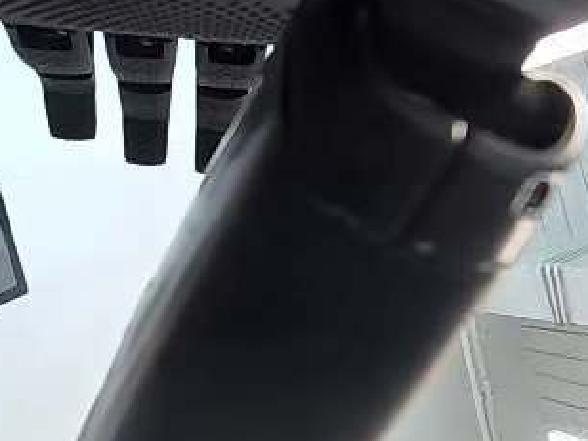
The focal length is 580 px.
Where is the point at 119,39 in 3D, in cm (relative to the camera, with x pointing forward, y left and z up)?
(12.4, 3.9, 4.1)

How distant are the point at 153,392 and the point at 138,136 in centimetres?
11.6

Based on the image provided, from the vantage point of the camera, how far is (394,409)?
0.072 meters

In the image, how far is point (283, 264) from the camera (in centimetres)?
6.2

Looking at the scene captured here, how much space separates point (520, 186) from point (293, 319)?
1.05 inches

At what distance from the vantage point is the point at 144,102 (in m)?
0.156

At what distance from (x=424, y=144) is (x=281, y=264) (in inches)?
0.75

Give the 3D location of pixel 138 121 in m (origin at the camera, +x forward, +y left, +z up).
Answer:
(0.165, 0.046, 0.029)

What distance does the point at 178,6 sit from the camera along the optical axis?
0.075 metres

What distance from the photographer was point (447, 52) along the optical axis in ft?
0.181

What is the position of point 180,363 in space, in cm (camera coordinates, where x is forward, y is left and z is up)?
(6.8, 1.3, -1.6)

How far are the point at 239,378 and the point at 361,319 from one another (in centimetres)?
1.6

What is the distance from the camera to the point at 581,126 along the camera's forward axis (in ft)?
0.195

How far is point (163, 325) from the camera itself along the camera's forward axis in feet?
0.222

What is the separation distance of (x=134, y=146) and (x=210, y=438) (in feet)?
0.398

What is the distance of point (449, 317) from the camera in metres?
0.065

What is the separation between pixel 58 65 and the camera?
0.449ft
